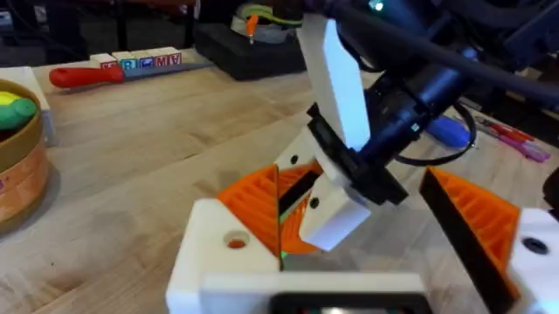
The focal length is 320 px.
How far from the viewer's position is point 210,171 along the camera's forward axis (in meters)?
0.413

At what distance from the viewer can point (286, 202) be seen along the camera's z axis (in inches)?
11.73

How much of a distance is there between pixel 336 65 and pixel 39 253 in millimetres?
294

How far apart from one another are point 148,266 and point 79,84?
34.2 cm

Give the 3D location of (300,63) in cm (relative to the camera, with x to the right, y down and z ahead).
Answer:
(5.6, -22.5, 73.8)

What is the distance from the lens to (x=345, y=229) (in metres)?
0.258

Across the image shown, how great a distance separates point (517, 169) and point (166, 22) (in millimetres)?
3266

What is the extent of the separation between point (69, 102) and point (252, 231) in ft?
1.530

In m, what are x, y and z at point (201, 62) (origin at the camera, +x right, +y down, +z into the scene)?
(-0.159, -0.206, 0.670)

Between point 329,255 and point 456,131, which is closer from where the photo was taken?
point 329,255

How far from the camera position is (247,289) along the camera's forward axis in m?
0.087

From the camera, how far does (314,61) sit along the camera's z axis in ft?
0.689

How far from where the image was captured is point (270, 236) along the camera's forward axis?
11.6cm

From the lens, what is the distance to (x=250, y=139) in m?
0.493

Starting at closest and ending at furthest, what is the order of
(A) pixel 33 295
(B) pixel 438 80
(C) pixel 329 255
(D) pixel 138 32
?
(B) pixel 438 80
(A) pixel 33 295
(C) pixel 329 255
(D) pixel 138 32

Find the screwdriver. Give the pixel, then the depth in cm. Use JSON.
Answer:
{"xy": [447, 131], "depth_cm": 61.7}

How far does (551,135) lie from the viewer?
152.8 cm

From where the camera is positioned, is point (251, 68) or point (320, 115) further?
point (251, 68)
